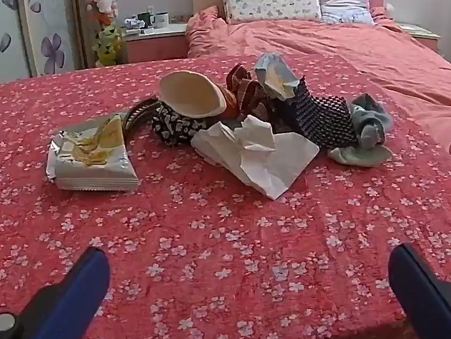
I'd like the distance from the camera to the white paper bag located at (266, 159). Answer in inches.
Roughly 12.9 in from the viewpoint.
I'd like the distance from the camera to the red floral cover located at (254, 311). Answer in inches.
Roughly 8.4 in from the viewpoint.
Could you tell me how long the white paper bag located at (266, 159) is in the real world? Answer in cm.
close to 9.6 cm
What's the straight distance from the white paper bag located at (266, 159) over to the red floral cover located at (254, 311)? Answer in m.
That's roughly 0.154 m.
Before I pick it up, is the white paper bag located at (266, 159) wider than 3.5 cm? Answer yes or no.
yes
